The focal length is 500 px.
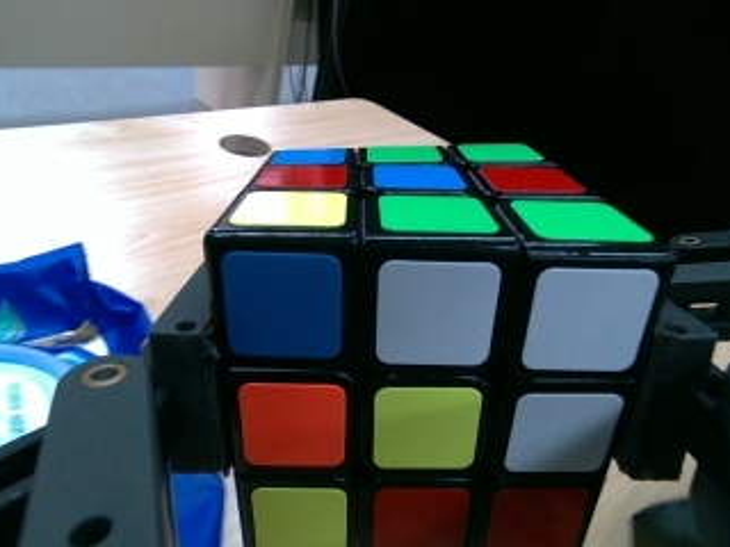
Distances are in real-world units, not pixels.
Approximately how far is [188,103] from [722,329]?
2412 mm

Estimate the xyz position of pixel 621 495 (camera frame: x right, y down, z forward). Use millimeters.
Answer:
(126, 109, 244)

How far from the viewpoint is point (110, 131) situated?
0.432m

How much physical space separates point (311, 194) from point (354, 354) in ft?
0.084

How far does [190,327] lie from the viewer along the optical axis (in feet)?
0.243

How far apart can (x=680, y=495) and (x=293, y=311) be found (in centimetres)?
27.1

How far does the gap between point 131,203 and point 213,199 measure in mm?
59

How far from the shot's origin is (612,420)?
0.247 feet

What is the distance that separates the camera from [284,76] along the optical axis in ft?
6.290

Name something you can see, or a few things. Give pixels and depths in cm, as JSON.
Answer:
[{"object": "cube", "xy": [434, 343], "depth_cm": 7.0}]

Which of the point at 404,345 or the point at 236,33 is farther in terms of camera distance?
the point at 236,33

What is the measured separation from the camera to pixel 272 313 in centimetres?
6.8

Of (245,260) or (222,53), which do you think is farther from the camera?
(222,53)

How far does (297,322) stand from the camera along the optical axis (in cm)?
6.9

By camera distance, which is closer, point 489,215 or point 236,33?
point 489,215

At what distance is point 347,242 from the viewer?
0.064 metres

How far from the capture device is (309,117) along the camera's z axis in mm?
571

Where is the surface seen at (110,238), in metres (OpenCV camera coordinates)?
(-0.164, -0.023, 0.314)
